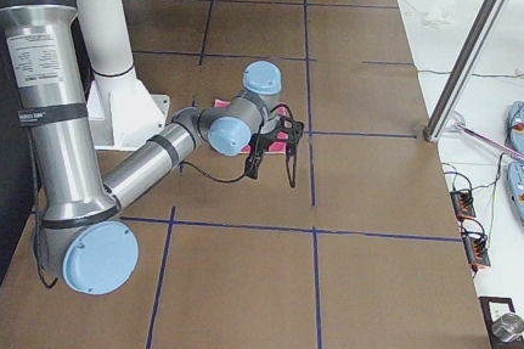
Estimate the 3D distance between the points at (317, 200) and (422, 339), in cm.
47.1
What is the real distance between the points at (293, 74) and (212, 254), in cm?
83.6
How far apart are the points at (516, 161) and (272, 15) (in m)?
1.096
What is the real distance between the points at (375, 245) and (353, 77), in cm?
73.8
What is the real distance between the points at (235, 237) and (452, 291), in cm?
57.1
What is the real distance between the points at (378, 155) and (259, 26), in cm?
82.5
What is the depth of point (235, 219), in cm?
126.1
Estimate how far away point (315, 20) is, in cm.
186.7
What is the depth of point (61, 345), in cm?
105.0
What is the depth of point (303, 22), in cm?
185.6
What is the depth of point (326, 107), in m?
1.540
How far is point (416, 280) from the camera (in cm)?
115.1
